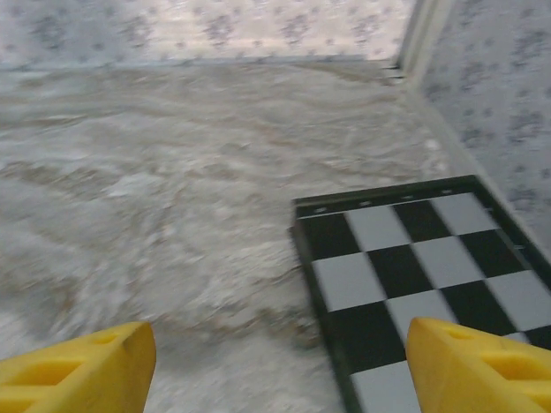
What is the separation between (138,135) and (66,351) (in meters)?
0.361

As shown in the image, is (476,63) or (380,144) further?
(476,63)

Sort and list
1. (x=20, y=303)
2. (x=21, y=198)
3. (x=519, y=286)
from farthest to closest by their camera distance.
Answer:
(x=21, y=198), (x=20, y=303), (x=519, y=286)

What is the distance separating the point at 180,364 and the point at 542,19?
1.586 feet

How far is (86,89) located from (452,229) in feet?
1.515

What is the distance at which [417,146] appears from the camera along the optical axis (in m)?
0.414

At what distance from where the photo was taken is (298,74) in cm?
50.7

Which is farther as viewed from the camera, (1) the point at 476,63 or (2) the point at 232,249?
(1) the point at 476,63

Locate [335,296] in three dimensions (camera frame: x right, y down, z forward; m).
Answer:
(0.042, 0.062, 0.237)

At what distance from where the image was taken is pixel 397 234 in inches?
10.71

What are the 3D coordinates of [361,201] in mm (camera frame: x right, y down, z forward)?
(74, -4, 294)

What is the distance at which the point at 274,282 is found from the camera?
28.4cm

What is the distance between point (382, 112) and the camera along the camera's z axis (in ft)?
1.500

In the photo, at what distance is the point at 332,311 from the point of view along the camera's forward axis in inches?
9.04

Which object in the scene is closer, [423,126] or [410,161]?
[410,161]

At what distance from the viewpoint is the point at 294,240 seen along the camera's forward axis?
304 mm

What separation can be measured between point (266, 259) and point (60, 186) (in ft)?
0.715

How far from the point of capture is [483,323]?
8.74 inches

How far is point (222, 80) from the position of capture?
485mm

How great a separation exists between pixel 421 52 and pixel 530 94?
21.6 centimetres

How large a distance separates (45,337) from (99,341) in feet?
0.706

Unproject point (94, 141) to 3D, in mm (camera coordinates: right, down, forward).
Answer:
(-202, -73, 386)

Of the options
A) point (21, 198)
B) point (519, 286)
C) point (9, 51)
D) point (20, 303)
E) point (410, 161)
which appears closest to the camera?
point (519, 286)
